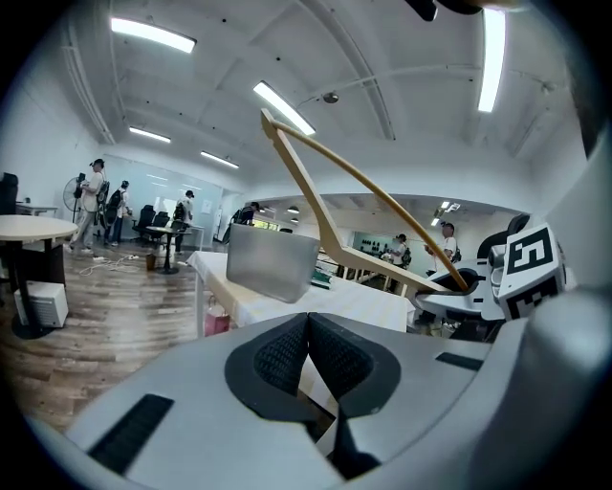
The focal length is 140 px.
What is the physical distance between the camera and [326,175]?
392.4 centimetres

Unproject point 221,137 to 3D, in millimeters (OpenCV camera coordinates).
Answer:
(-3084, -3900, 4098)

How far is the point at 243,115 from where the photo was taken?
10.293 ft

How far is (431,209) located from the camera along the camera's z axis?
4.519 meters

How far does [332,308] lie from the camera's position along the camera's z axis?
54.0cm

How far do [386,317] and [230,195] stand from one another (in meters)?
7.615

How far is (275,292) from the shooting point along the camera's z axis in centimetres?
52.3

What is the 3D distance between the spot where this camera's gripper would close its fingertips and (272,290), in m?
0.455

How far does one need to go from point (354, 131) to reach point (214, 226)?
640.4 cm

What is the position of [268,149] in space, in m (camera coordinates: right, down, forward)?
(-1.414, -3.527, 4.732)

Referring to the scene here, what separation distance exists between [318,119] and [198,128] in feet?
13.763

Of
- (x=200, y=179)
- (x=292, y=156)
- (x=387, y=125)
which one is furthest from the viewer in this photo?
(x=200, y=179)

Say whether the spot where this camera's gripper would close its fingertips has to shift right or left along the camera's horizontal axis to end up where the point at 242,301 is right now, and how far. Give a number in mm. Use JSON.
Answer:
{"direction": "left", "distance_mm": 228}

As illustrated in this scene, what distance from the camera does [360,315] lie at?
0.514m

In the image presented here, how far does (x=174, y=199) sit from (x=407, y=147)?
7656 mm

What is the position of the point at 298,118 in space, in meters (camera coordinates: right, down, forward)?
(-0.132, -2.251, 2.091)

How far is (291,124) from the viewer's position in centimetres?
338.2

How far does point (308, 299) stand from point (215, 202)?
682.4cm

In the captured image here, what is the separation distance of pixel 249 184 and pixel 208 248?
139.01 inches

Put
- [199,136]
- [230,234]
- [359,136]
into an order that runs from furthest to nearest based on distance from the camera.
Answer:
[199,136] > [359,136] > [230,234]

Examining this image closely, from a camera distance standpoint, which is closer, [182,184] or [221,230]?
[182,184]

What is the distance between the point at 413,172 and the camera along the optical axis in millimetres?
2536

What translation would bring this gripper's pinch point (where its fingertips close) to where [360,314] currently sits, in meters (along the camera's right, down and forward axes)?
(0.205, 0.224, 0.411)

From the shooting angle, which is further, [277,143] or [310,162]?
[310,162]

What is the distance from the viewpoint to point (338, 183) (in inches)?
146.21

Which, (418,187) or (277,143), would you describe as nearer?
(277,143)

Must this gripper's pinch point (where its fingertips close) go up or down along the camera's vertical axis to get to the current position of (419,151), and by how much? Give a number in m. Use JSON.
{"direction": "up", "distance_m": 2.123}
